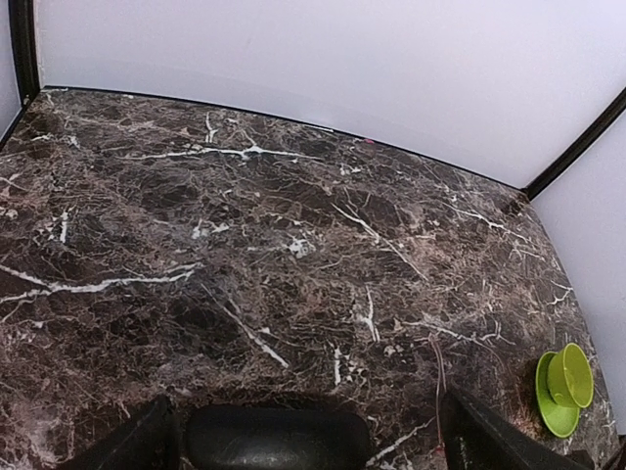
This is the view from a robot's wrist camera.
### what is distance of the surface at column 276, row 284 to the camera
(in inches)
14.0 inches.

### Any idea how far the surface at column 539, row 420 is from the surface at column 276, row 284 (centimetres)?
45.4 centimetres.

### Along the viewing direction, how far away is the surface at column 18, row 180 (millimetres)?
291 millimetres.

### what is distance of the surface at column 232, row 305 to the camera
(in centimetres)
32.2 centimetres.

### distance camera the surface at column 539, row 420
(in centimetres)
37.3 centimetres.

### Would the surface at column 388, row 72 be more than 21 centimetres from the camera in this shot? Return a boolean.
True

